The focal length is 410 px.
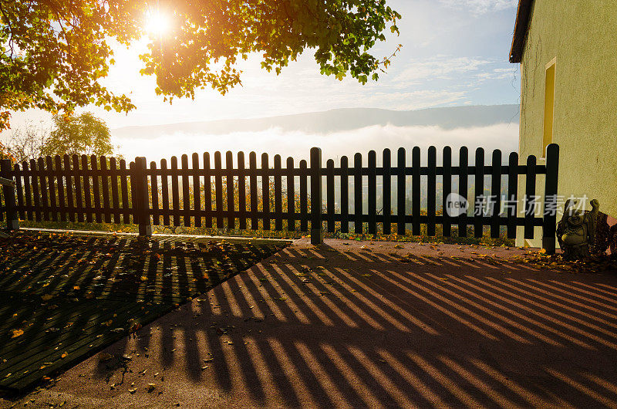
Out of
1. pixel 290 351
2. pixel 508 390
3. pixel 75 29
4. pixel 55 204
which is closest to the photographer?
pixel 508 390

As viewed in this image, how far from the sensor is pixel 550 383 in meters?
2.71

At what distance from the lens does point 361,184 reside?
7.22 m

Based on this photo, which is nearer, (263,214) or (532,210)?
(532,210)

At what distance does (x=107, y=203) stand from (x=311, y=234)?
493cm

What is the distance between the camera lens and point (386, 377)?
2.81 m

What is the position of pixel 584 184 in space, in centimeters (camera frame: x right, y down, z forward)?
(450, -33, 675)

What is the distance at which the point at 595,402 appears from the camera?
8.18ft

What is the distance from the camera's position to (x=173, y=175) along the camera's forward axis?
852cm

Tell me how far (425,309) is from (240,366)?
76.7 inches

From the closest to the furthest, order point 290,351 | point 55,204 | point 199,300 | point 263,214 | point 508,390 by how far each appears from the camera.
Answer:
point 508,390, point 290,351, point 199,300, point 263,214, point 55,204

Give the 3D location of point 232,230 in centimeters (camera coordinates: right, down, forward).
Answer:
(-230, 78, 1256)

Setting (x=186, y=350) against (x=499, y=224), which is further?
(x=499, y=224)

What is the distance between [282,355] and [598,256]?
4.97 m

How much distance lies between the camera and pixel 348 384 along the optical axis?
108 inches

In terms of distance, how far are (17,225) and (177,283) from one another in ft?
23.8

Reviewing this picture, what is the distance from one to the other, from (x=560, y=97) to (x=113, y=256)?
28.3ft

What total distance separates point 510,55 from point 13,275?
13028 millimetres

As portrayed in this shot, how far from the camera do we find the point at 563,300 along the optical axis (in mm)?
4223

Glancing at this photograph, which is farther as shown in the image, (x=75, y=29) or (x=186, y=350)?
(x=75, y=29)

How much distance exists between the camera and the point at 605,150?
5.88 metres

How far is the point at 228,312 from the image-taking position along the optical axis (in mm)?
4051

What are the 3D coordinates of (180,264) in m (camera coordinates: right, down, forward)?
(-1.88, 0.88, 6.07)
